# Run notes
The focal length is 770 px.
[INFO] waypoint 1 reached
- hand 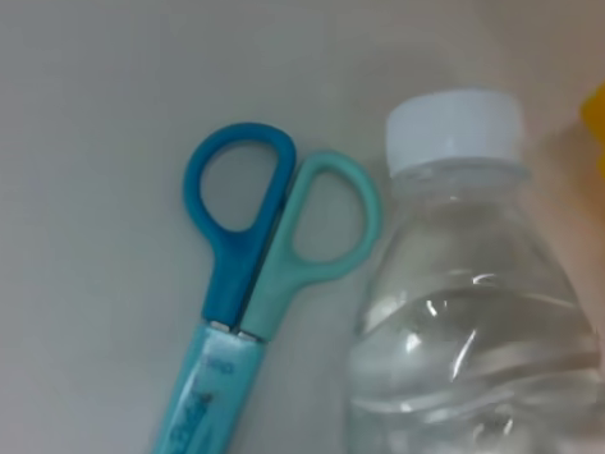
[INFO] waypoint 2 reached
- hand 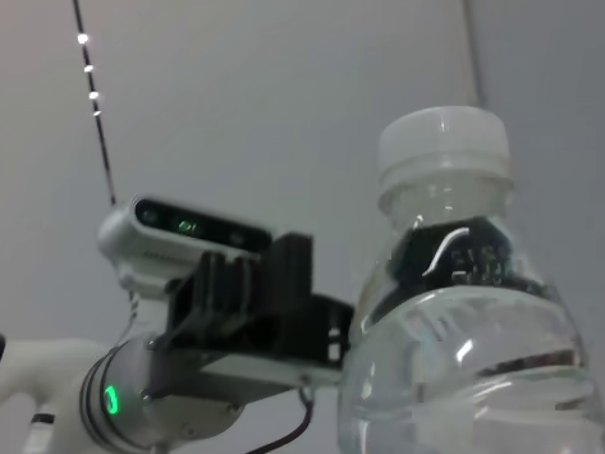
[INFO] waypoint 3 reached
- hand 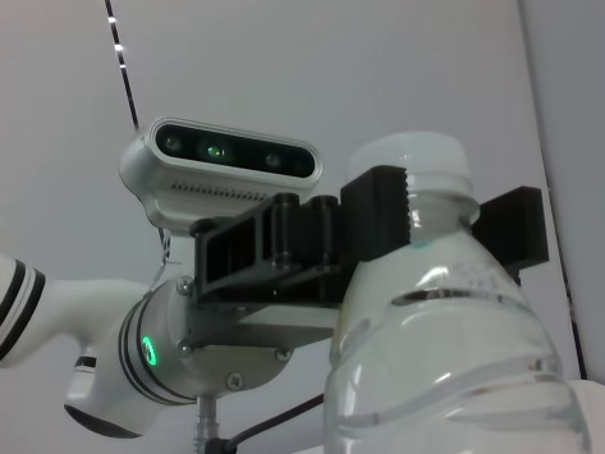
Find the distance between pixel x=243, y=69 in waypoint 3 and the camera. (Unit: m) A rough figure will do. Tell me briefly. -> Close to 0.76 m.
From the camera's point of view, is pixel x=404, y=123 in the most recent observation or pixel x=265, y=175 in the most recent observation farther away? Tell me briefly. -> Probably pixel x=404, y=123 in the most recent observation.
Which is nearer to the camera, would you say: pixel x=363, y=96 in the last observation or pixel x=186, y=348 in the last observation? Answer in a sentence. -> Pixel x=186, y=348 in the last observation is the nearer one.
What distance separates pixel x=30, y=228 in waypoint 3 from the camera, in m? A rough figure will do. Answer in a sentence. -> It's about 0.72 m away.
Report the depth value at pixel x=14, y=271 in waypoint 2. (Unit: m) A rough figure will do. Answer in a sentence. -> It's roughly 0.74 m from the lens.
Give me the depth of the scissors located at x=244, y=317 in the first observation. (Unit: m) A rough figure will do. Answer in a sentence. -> I'd say 0.20 m.
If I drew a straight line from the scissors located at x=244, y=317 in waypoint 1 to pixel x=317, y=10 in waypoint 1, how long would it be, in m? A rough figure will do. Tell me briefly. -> Roughly 0.09 m.
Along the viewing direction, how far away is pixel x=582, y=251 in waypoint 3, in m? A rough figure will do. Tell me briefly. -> 0.79 m.
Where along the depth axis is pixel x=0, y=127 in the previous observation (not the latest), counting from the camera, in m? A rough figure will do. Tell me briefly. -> About 0.73 m from the camera.
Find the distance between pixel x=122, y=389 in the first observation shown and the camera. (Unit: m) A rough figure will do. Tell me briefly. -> About 0.19 m.
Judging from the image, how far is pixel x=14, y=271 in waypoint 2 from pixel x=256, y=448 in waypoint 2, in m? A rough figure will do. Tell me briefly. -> roughly 0.30 m
